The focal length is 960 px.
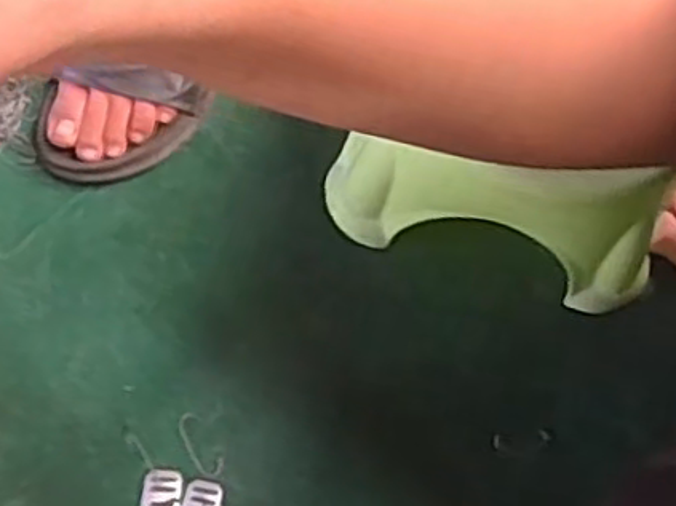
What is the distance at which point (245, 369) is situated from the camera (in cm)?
66.4

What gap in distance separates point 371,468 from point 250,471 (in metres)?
0.079

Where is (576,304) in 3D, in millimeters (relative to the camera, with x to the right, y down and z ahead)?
(168, 35, 687)

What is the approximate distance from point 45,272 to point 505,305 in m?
0.326

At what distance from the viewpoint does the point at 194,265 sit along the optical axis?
0.681 metres

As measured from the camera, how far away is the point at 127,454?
0.639 m

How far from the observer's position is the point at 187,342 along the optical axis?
0.664m

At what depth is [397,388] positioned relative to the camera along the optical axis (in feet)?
2.216

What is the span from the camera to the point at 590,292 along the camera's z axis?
0.676 metres

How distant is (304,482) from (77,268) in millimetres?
214

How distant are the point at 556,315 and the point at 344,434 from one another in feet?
0.569

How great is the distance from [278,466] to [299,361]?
0.072 m

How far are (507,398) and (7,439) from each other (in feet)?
1.095

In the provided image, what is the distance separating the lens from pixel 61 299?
669 millimetres

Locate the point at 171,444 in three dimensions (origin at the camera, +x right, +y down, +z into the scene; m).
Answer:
(-0.108, 0.123, 0.641)

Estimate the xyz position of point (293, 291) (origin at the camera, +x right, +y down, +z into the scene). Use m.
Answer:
(-0.032, 0.026, 0.691)

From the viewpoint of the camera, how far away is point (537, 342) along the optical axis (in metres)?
0.688

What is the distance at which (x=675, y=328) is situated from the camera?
68.2 cm
